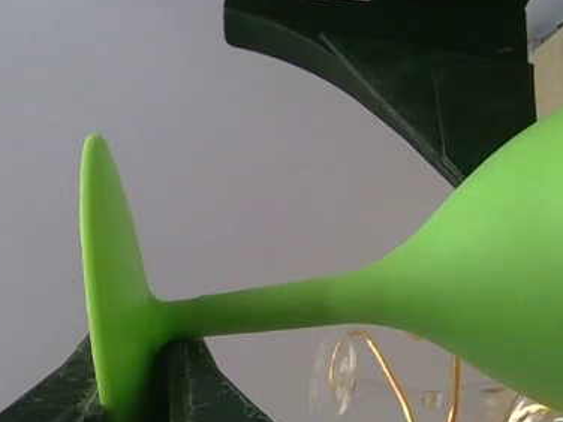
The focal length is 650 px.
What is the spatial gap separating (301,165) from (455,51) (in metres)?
0.67

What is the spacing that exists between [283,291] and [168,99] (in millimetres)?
744

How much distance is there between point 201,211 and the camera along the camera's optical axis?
2.646 ft

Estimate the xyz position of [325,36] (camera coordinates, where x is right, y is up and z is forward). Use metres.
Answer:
(0.013, 0.056, 0.211)

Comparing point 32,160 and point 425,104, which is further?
point 32,160

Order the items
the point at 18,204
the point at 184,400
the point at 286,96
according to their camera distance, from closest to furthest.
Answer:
the point at 184,400 → the point at 18,204 → the point at 286,96

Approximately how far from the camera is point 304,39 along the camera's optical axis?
0.698ft

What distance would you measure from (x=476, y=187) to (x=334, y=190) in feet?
2.50

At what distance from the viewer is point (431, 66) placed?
0.675 feet

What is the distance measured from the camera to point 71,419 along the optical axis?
0.276ft

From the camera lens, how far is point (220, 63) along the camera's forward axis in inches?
34.74

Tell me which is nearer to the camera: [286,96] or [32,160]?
[32,160]

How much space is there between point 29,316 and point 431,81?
23.76 inches

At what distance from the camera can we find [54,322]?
69.4 centimetres

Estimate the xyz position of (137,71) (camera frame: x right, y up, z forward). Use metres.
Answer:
(-0.191, 0.183, 0.829)

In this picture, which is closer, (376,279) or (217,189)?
(376,279)

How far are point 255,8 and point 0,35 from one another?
26.46 inches

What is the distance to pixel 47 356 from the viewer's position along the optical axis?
0.68 metres

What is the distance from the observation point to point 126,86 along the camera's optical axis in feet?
2.68

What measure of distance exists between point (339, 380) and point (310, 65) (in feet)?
1.01

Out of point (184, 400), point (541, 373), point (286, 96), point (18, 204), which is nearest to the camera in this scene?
point (184, 400)

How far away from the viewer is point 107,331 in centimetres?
9.4

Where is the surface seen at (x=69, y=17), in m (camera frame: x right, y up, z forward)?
(-0.278, 0.254, 0.817)
